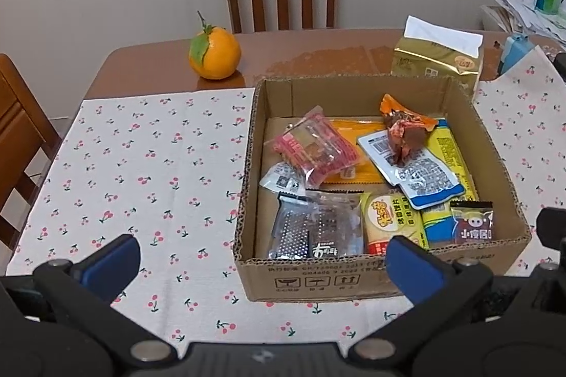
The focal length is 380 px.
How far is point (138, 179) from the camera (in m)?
0.446
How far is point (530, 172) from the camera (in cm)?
40.1
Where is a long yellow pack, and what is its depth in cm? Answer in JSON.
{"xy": [439, 223], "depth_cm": 33.5}
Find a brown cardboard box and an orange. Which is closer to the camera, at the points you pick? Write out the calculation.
Brown cardboard box: at (280, 101), depth ~ 47.2 cm
Orange: at (214, 54), depth ~ 54.4 cm
Depths: 47.2 < 54.4
Closer to the camera: brown cardboard box
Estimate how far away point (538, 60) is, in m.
0.457
